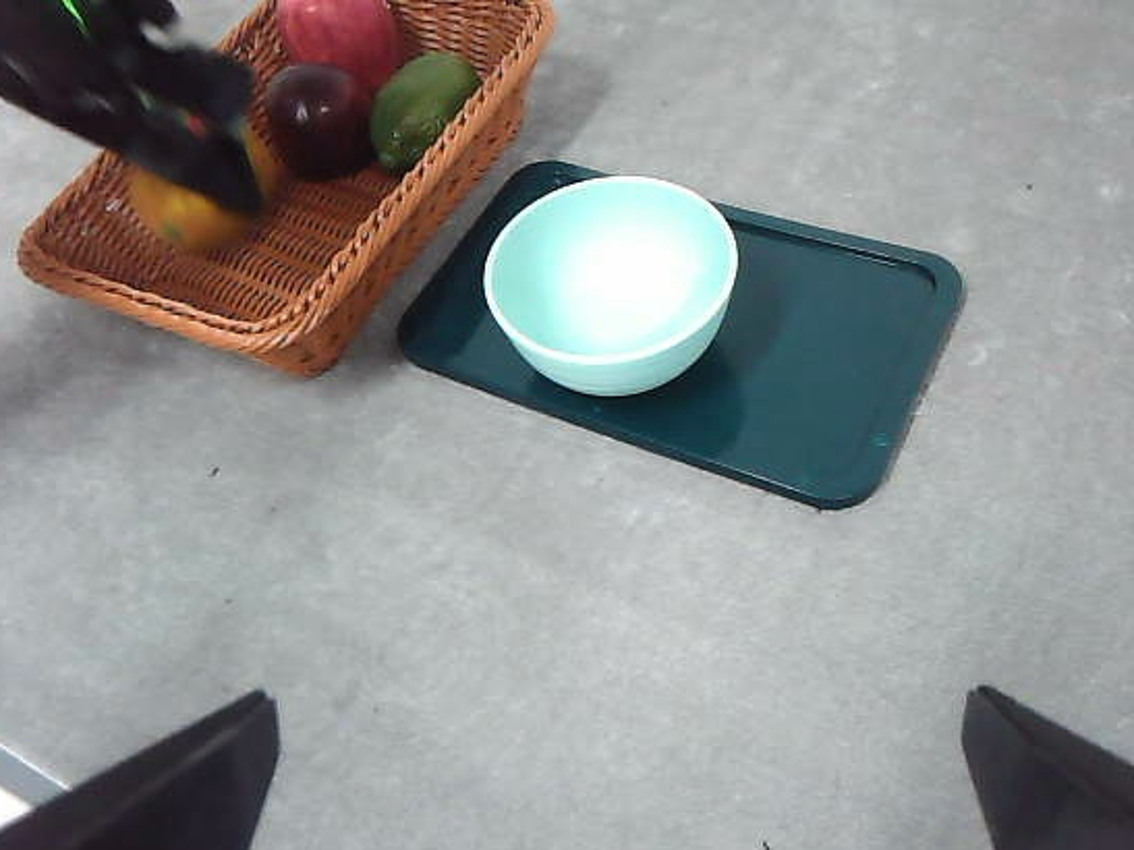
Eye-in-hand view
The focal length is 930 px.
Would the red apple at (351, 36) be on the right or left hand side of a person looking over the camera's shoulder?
left

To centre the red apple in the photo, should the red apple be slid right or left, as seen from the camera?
right

